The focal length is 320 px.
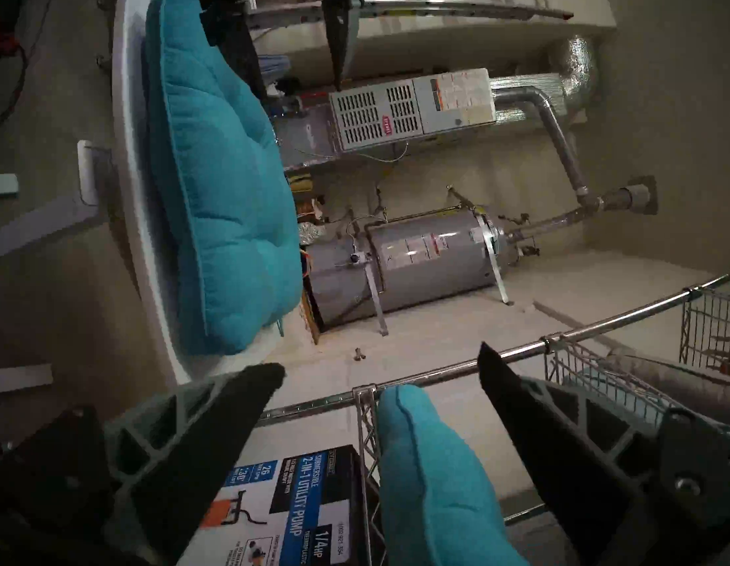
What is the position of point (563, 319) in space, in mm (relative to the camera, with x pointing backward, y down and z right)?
(-1706, 207, 1124)

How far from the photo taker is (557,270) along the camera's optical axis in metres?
2.45

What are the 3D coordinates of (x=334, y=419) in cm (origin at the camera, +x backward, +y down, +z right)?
(-137.6, 59.6, -13.5)

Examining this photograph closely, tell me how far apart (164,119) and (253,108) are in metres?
0.26

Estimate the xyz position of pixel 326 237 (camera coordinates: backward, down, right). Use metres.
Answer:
(-2.326, -0.333, -0.284)

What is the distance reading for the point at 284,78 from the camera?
1.97 m

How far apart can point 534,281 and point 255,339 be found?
90.88 inches

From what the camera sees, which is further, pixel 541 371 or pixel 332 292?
pixel 332 292

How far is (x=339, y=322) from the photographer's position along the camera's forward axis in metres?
2.31

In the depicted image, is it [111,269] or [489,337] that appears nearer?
[111,269]

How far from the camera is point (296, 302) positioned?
26.95 inches

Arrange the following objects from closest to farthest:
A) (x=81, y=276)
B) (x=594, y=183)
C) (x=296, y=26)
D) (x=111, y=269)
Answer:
(x=81, y=276) → (x=111, y=269) → (x=296, y=26) → (x=594, y=183)

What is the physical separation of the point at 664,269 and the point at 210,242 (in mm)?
2770

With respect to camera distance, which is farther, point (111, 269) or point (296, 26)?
point (296, 26)

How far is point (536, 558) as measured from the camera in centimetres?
62.1

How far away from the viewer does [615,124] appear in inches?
83.31

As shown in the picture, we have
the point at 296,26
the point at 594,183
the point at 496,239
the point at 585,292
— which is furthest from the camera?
the point at 594,183

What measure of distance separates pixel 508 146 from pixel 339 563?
3.05 m

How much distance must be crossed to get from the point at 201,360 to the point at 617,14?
10.326ft

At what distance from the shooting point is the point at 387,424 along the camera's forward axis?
359 millimetres

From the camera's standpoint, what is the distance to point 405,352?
1.83 meters

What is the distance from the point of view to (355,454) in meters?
0.46

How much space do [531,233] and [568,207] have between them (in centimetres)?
76.6
